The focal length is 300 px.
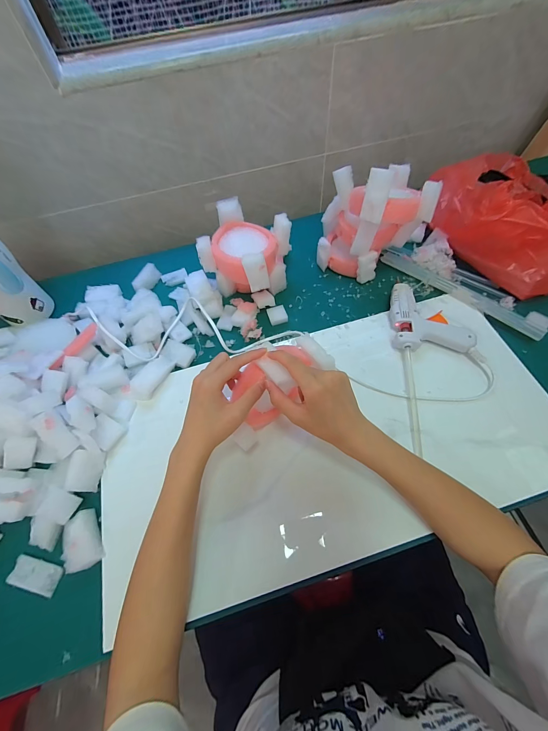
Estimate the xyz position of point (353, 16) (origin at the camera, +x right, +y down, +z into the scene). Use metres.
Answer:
(0.136, -0.598, 0.511)

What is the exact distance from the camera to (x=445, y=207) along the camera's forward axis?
494mm

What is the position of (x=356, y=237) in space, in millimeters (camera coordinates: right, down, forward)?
(126, -197, 456)

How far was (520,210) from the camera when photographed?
41.4 cm

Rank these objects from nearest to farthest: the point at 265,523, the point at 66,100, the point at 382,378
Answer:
the point at 265,523 < the point at 382,378 < the point at 66,100

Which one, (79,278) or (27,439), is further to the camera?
(79,278)

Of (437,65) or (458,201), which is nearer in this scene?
(458,201)

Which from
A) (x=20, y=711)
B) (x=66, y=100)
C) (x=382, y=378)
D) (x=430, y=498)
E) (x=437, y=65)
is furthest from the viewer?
(x=20, y=711)

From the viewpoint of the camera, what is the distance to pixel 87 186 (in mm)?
584

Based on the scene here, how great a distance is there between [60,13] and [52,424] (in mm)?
689

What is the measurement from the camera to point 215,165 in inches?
24.04

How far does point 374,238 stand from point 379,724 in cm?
53.9

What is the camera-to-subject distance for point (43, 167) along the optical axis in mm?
540

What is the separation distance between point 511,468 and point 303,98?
0.69m

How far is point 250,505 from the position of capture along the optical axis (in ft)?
1.17

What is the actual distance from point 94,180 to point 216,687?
890mm

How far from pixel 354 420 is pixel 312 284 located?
0.30m

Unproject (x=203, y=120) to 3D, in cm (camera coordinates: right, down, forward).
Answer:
(-12.8, -44.6, 54.3)

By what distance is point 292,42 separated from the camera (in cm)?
48.7

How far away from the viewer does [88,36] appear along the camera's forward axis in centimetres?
54.3

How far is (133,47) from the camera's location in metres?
0.48

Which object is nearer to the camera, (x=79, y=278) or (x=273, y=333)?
(x=273, y=333)

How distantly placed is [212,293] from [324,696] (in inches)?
20.60
